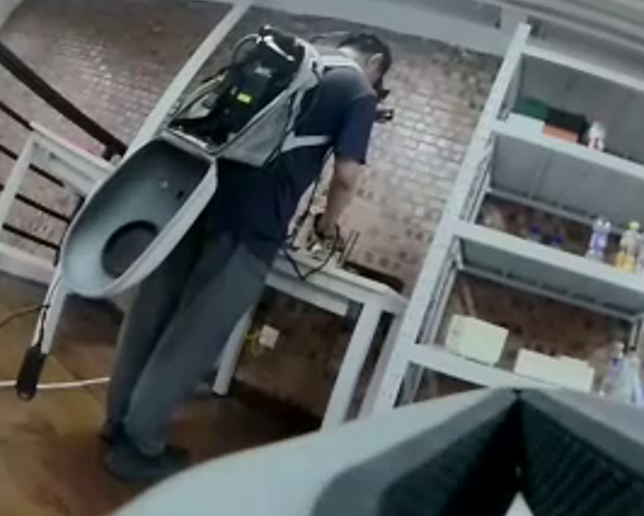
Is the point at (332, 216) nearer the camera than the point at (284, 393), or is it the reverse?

In the comparison between the point at (332, 216) and the point at (284, 393), the closer to the camera is the point at (332, 216).

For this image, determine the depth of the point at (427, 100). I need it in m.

From the lens, the point at (427, 100) is about 1.92 m away.

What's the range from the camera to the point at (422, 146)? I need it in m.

The depth of the point at (422, 146) is 1.85 m.

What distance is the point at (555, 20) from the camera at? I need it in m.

The point at (555, 20) has a depth from the camera of 1.54 m.

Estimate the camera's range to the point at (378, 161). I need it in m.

The point at (378, 161) has a depth from the camera of 1.92 m.

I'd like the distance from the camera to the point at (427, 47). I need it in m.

In camera coordinates, the point at (427, 47) has a depth of 2.03 m.

